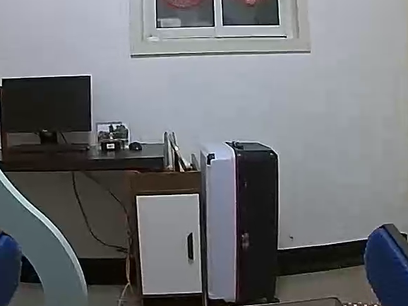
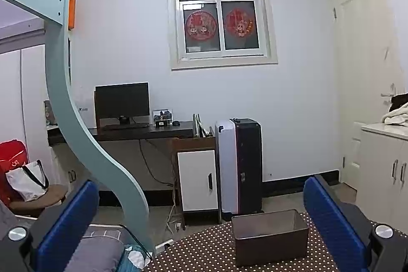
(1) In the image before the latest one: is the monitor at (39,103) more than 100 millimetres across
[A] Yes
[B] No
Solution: [A]
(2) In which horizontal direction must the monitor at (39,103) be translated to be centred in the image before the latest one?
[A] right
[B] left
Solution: [A]
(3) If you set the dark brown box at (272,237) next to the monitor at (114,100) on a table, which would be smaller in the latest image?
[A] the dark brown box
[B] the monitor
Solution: [A]
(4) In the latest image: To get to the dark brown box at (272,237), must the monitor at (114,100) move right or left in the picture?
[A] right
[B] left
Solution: [A]
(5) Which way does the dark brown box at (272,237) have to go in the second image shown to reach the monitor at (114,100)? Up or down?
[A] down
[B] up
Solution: [B]
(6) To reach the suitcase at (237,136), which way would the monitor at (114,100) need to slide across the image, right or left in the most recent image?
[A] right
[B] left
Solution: [A]
